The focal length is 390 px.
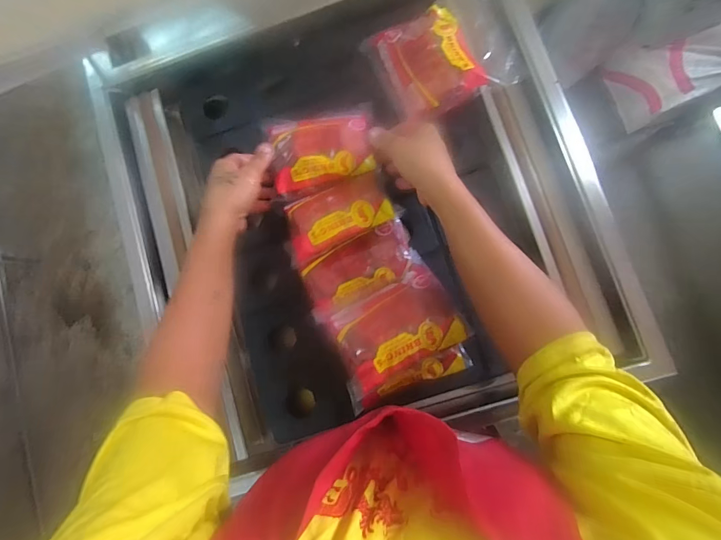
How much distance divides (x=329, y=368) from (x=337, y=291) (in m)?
0.11

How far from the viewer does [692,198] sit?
122.4cm

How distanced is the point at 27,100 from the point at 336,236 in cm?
165.9

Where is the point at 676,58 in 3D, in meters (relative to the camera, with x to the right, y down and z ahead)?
(0.865, -0.580, 1.062)

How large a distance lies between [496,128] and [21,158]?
5.794 ft

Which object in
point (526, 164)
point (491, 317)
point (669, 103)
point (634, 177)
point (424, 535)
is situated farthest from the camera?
point (634, 177)

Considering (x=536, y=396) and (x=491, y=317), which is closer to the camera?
(x=536, y=396)

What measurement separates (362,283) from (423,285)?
72 millimetres

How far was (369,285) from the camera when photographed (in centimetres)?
45.4

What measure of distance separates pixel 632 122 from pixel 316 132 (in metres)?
1.16

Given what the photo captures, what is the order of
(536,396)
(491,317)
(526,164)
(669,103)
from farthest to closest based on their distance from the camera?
(669,103) > (526,164) > (491,317) > (536,396)

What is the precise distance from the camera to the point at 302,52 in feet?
1.80

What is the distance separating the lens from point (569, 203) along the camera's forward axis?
0.45m

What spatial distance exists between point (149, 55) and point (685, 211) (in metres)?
1.54

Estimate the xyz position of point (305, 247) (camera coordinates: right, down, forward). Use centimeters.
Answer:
(-6.2, -2.6, 44.0)

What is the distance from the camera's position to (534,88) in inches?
18.00

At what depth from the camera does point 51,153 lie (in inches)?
58.31

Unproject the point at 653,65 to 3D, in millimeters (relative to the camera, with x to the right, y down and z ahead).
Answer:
(826, -574, 1089)

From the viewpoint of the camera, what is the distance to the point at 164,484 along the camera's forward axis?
25.4cm

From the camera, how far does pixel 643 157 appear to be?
1.30 metres

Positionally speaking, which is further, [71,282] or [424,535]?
[71,282]

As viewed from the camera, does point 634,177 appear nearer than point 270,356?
No

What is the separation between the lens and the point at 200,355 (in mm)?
369
